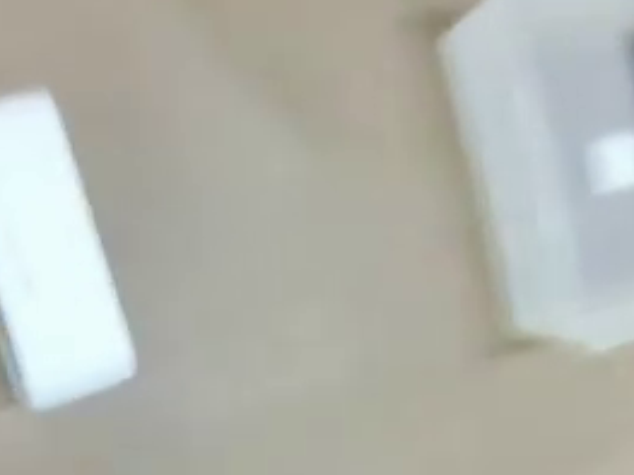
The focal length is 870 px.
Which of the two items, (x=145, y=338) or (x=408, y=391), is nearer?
(x=145, y=338)

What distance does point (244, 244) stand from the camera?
470mm

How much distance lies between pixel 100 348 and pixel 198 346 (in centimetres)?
9.7

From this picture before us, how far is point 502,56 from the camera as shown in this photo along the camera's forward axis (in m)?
0.486

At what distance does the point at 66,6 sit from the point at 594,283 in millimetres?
374

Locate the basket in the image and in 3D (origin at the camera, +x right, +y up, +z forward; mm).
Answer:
(627, 160), at (224, 59, 603)

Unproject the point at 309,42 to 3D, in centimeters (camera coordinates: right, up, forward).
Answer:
(-0.2, 11.4, 50.5)

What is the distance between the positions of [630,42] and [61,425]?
0.485m

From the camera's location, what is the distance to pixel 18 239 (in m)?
0.351

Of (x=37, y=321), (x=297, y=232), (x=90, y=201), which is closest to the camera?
(x=37, y=321)

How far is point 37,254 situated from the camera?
1.163 feet

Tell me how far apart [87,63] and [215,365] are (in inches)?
6.82

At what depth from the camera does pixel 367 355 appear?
49.4 cm

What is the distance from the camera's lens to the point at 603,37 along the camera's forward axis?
612 mm

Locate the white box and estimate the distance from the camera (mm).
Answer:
(34, 244), 354 mm

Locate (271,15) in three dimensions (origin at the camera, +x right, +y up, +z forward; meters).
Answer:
(-0.023, 0.128, 0.497)

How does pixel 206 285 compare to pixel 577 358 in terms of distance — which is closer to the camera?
pixel 206 285

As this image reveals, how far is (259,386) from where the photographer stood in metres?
0.464

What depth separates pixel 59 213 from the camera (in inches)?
14.19
